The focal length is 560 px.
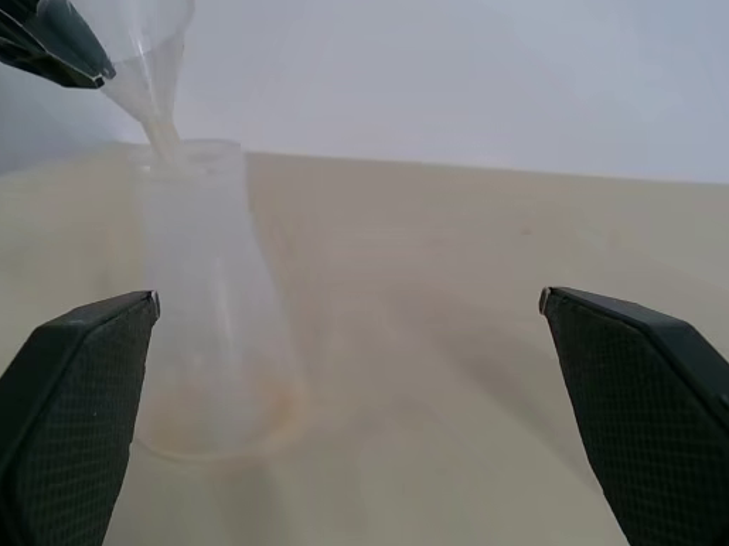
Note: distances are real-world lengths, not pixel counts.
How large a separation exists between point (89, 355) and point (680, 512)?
0.075m

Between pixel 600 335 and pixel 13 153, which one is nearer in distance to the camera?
pixel 600 335

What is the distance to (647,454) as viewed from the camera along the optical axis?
73mm

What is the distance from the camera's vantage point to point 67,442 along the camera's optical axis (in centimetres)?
6.2

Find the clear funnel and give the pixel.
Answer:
(129, 20)

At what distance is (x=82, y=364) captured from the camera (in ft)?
0.220

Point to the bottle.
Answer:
(213, 310)

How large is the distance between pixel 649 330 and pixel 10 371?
0.080 metres

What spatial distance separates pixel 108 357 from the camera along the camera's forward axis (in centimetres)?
7.5

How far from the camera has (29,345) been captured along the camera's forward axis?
0.067 m

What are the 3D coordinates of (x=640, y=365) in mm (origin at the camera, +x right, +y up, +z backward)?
(36, -12, -75)

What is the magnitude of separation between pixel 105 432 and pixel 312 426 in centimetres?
20.4

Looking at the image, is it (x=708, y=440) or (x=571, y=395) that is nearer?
(x=708, y=440)

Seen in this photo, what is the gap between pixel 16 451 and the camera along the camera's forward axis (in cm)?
5.4

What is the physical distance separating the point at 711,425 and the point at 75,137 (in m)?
0.867

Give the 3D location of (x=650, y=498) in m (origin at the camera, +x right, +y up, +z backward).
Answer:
(0.036, -0.029, -0.073)

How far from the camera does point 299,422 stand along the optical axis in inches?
10.70

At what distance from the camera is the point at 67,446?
0.205 ft
